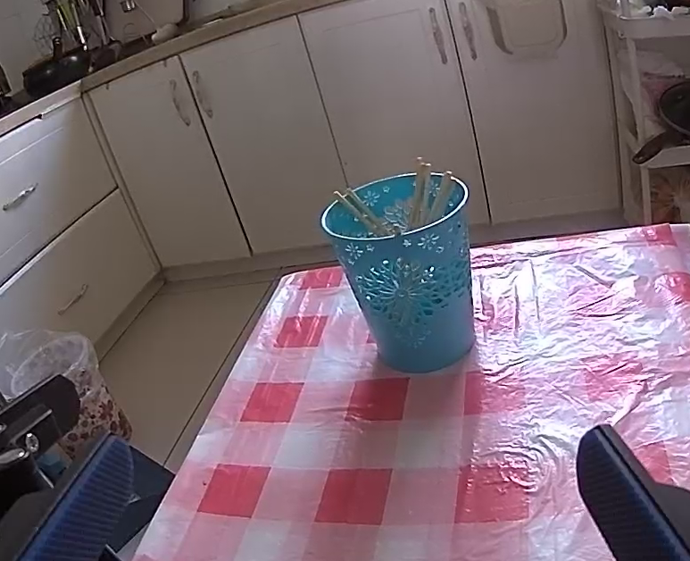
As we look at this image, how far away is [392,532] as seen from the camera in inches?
14.72

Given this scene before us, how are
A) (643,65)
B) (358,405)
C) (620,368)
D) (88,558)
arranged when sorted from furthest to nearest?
(643,65) > (358,405) > (620,368) > (88,558)

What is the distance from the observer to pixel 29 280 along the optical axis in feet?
4.230

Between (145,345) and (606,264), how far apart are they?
1.364 metres

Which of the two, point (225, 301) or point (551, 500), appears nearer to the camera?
point (551, 500)

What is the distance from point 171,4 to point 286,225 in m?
0.943

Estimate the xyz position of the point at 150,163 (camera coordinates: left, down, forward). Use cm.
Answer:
(60.7, -36.3, 161.3)

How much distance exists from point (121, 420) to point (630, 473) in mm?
1293

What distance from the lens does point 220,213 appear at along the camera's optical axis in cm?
166.3

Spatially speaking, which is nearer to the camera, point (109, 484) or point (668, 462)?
point (109, 484)

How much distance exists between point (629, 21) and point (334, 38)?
28.19 inches

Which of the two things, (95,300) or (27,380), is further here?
(95,300)

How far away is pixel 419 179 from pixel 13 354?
42.00 inches

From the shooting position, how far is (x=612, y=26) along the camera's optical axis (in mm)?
986

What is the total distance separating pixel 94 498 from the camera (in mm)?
94

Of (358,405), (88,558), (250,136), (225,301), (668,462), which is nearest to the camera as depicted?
(88,558)

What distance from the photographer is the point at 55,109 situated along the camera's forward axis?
1403 mm

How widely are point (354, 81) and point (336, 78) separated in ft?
0.155

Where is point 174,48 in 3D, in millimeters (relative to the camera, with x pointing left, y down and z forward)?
(478, -646, 1387)

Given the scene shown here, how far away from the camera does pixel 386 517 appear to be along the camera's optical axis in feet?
1.273

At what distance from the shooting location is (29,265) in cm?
129.4

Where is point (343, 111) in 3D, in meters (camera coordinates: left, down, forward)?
(0.006, -0.441, 1.388)

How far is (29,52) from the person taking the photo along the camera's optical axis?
1.839m
